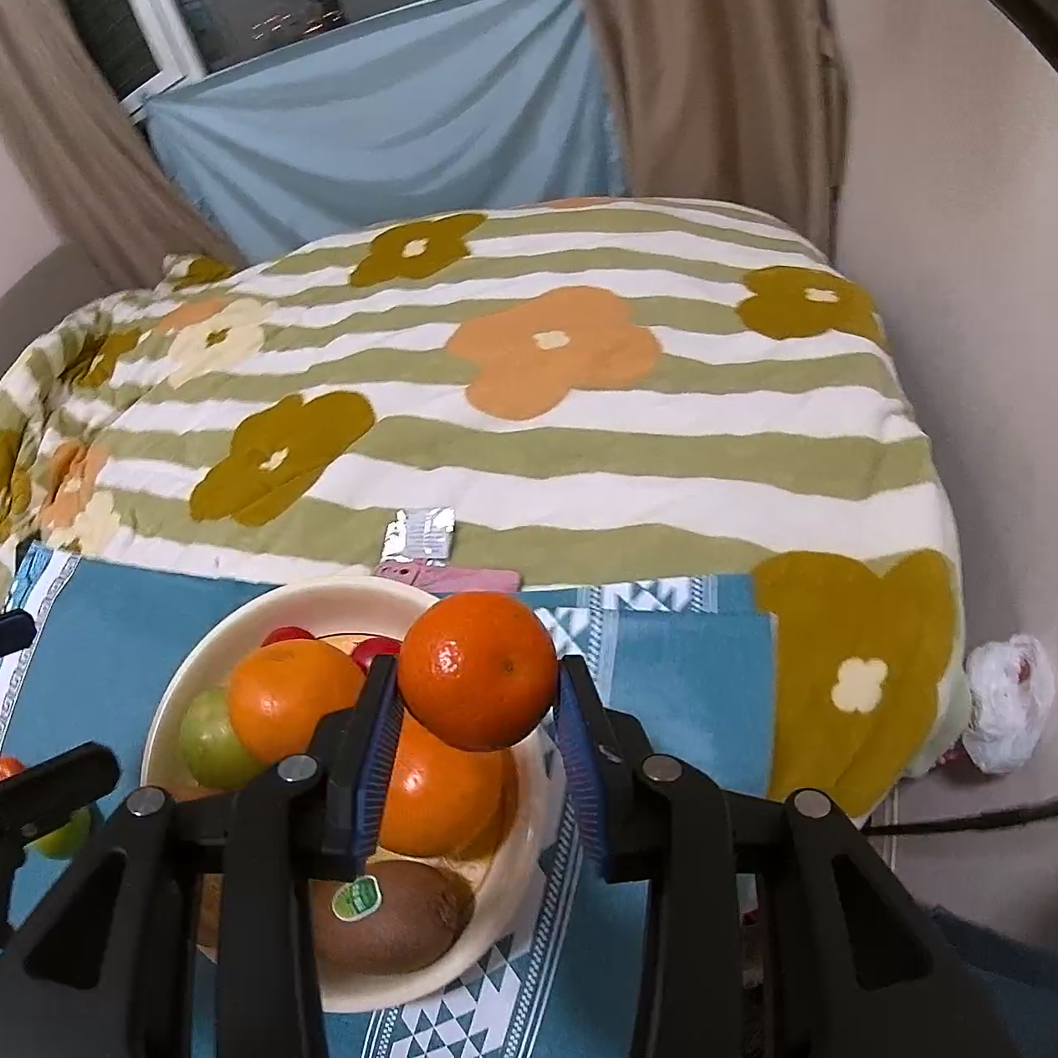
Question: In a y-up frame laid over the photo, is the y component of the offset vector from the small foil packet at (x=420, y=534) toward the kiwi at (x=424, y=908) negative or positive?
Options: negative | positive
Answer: negative

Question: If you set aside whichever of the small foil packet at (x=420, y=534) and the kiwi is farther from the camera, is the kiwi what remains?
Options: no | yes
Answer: yes

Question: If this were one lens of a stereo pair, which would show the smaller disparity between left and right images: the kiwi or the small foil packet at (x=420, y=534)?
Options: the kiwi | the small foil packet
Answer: the small foil packet

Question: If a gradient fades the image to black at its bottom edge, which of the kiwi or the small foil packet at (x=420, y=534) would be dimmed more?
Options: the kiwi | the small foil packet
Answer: the kiwi

